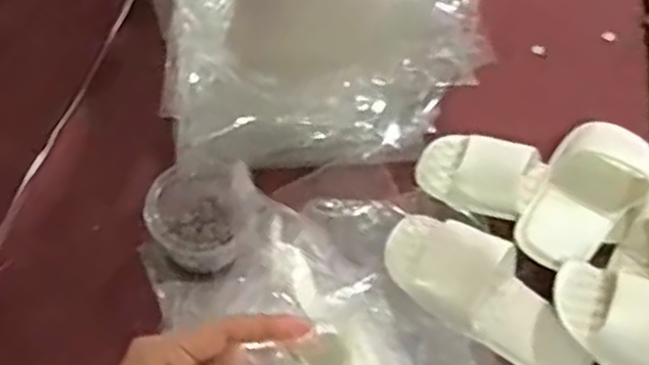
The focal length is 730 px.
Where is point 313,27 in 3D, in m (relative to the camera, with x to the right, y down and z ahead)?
(-0.019, -0.222, 1.058)

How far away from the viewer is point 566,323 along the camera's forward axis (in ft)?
2.455

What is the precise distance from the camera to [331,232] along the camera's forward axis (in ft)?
2.699

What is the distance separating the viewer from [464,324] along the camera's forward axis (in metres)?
0.756

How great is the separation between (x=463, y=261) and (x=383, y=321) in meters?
0.103

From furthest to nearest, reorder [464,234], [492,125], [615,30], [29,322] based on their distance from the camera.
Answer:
[615,30], [492,125], [464,234], [29,322]

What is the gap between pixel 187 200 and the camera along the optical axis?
764 mm

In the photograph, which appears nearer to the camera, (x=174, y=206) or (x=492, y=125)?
(x=174, y=206)

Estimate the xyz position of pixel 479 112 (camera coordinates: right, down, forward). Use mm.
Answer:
(184, -83, 925)

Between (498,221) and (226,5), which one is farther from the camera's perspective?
(226,5)

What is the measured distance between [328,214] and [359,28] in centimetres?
33.4

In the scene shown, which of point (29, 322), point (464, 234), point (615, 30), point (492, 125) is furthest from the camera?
point (615, 30)

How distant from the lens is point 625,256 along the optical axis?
83.1 cm

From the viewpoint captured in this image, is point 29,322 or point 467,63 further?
point 467,63

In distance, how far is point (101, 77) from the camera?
0.894 meters

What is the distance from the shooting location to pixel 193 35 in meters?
0.888

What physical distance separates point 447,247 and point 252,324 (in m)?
0.456

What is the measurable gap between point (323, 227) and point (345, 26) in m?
0.356

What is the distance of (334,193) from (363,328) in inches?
6.25

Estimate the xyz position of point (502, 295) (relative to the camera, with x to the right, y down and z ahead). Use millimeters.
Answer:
(182, 120, 794)

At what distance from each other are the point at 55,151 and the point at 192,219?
0.200 metres

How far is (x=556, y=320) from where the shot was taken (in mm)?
777

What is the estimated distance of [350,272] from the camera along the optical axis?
0.813 meters
